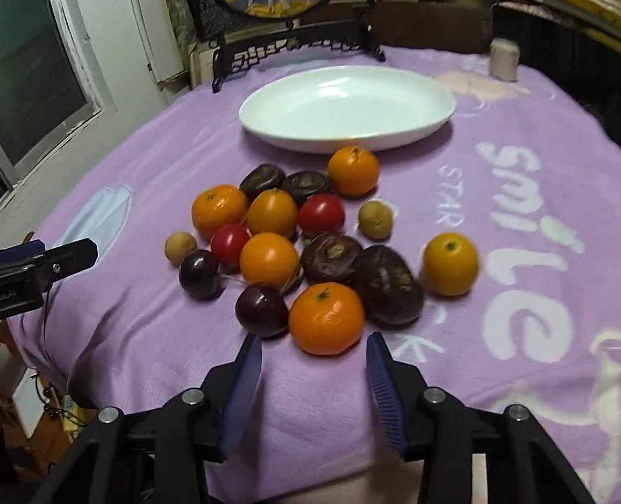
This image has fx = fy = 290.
Input: Answer this for the image: the spot at column 395, row 277 closer to the camera than the spot at column 451, row 222?
Output: Yes.
Input: Say the depth of the empty white plate seen at column 347, row 108. Answer in a sentence.
Output: The estimated depth of the empty white plate seen at column 347, row 108 from the camera is 342 mm.
Input: Depth reading at the spot at column 463, row 222? Answer in a sentence.
Output: Relative to the camera, the spot at column 463, row 222 sits at a depth of 195 mm.
Input: Can you tell how far the spot at column 293, row 343 is from the camera? Answer in a sentence.
Output: The distance between the lens and the spot at column 293, row 343 is 153 mm.
Input: Estimate the camera's range to the spot at column 464, row 349. Answer in a sentence.
Output: The spot at column 464, row 349 sits 134 mm from the camera.
Input: Estimate how far from the lens the spot at column 365, row 502 is. Answer in a sentence.
Output: The distance from the camera to the spot at column 365, row 502 is 91 mm.
Input: please estimate depth for the spot at column 104, row 282
Answer in a sentence.
Output: From where the picture was taken, the spot at column 104, row 282 is about 206 mm away.
